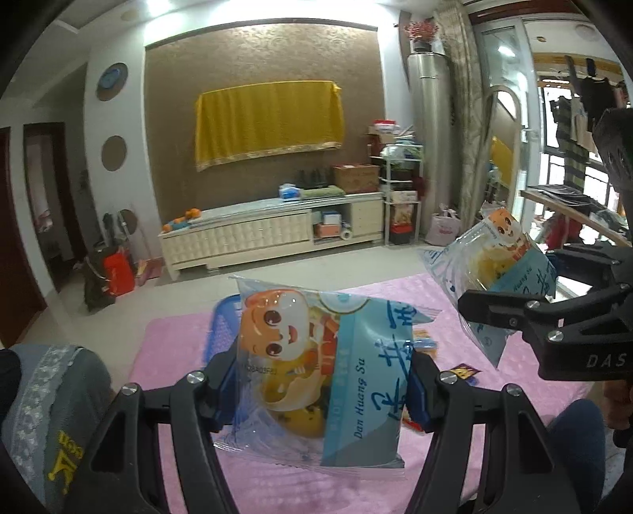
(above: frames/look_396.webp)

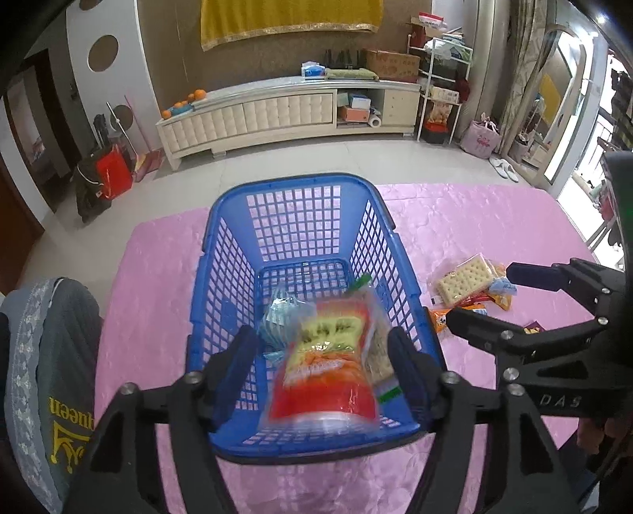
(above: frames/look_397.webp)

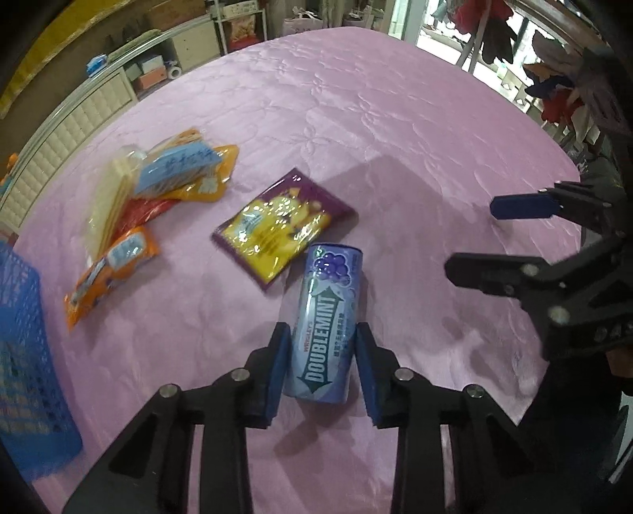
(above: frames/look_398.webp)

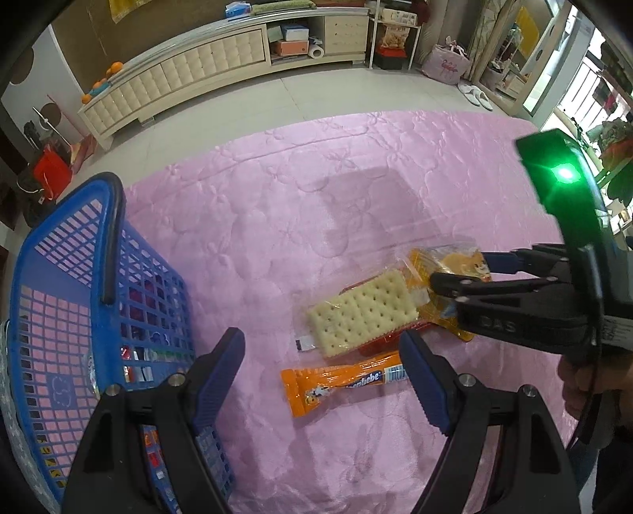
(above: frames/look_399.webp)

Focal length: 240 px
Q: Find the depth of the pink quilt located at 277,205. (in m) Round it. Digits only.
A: 0.2
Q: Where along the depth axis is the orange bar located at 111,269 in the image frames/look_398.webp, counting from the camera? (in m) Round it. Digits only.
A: 0.1
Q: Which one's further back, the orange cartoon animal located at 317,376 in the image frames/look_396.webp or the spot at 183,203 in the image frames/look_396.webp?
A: spot at 183,203 in the image frames/look_396.webp
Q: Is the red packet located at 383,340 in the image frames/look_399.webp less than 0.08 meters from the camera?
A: no
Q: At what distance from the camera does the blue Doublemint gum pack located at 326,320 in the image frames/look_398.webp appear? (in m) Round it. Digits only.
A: 0.1
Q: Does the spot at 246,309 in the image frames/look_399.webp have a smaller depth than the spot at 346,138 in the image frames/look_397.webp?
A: yes
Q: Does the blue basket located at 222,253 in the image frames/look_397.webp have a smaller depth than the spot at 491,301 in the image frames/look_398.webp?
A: no
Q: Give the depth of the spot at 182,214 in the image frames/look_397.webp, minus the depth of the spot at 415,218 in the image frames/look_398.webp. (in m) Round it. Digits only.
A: 0.3
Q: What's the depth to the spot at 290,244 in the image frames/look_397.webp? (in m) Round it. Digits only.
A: 0.3
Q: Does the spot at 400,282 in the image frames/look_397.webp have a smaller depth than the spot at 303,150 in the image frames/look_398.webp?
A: no
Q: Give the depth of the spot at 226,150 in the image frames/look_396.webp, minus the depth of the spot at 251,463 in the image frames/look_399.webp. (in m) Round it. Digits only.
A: 1.4
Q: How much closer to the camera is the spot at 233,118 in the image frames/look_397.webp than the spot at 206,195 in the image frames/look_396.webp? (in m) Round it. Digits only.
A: 0.5
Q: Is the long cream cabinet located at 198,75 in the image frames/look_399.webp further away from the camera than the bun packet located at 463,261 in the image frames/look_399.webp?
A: yes
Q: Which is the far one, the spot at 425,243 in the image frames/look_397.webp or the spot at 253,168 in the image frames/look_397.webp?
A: spot at 253,168 in the image frames/look_397.webp
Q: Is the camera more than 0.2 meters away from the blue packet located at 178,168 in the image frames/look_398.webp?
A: no
